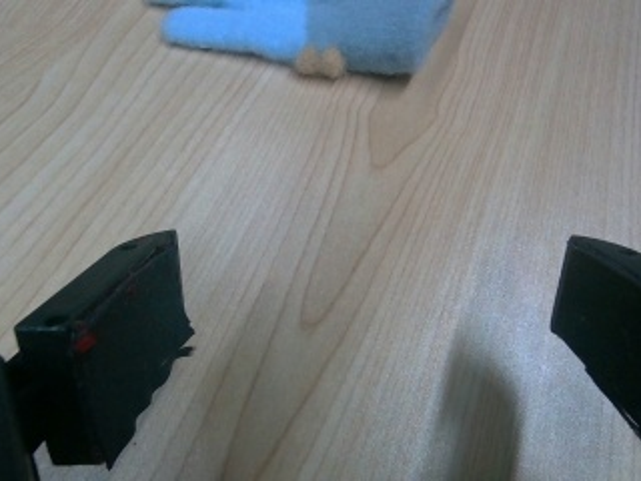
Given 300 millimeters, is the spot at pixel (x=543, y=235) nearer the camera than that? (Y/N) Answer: Y
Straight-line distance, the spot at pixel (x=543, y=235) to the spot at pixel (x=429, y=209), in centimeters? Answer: 3.5 centimeters
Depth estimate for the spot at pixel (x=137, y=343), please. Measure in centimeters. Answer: 7.6 centimeters
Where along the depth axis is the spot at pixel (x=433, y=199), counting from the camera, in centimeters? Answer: 13.7 centimeters
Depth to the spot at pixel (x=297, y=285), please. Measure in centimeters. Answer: 12.2 centimeters
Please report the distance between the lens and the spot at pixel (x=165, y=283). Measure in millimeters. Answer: 86 millimeters
